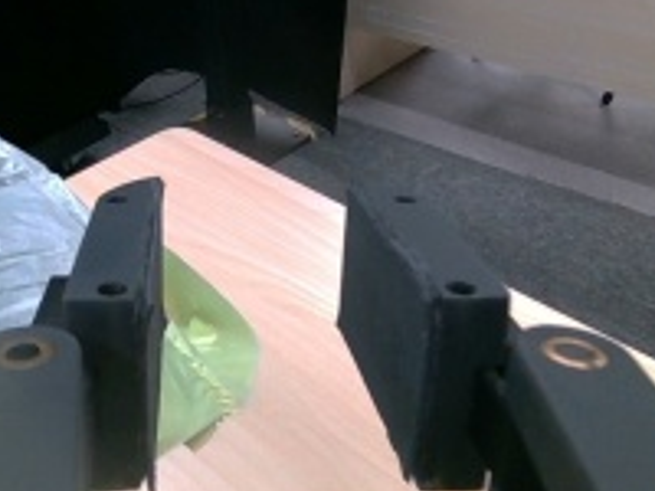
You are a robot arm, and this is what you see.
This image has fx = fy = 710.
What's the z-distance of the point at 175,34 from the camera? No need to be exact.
1.8m
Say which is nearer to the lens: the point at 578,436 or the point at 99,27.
The point at 578,436
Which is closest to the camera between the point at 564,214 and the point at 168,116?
The point at 564,214
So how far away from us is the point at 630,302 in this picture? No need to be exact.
1.4m
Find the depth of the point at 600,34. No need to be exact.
1.5m
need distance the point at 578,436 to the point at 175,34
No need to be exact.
1.9m
